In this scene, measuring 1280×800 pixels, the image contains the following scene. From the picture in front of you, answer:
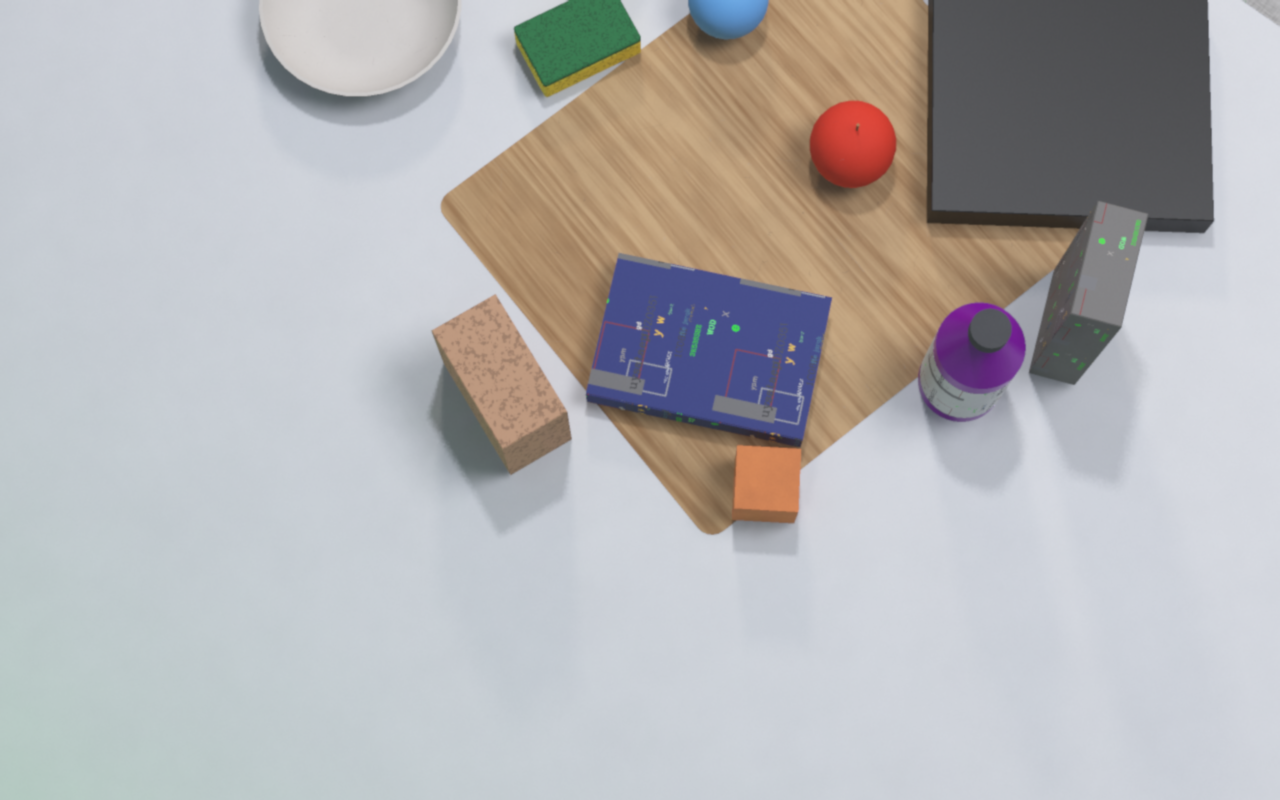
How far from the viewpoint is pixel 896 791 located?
5.145 ft

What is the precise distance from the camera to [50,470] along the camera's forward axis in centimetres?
163.1

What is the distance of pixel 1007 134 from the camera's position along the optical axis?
5.448 feet

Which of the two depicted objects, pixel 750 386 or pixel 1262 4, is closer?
pixel 750 386

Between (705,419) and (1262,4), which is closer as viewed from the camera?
(705,419)

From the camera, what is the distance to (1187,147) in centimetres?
165.7

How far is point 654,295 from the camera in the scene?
64.41 inches

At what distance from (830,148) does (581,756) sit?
51.5 cm

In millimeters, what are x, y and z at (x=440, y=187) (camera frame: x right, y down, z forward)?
(-164, -174, 1686)

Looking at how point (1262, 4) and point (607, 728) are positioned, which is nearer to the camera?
point (607, 728)

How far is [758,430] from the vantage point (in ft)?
5.283

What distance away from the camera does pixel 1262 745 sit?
1.575 meters

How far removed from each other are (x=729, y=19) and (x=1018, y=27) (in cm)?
23.8

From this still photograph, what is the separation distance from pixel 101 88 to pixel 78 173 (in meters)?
0.076

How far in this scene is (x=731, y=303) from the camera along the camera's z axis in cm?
163.4

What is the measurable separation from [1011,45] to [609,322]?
1.319 feet

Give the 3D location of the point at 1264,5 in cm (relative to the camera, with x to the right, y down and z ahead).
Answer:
(76.9, -48.6, 253.3)
